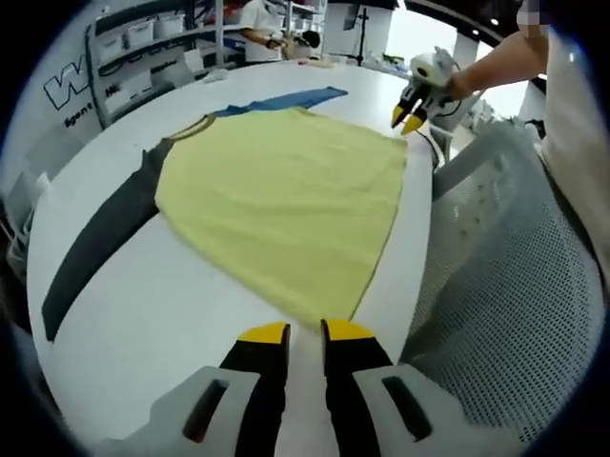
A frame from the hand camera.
Looking at pixel (216, 276) and pixel (350, 208), the camera sits closer to pixel (216, 276).
Looking at pixel (365, 335) and pixel (476, 210), the camera sits closer to pixel (365, 335).
Looking at the yellow shirt at (286, 195) and pixel (278, 143), the camera sits closer to the yellow shirt at (286, 195).
Looking at pixel (284, 181) and pixel (360, 260), the camera sits closer to pixel (360, 260).
Between the yellow shirt at (286, 195) and pixel (350, 208), the distance is 7 cm.
In the real scene, pixel (284, 181) and pixel (216, 276) are separated by 14 cm, point to point.
The real-world distance between pixel (360, 260) and pixel (278, 143) is approximately 23 cm.
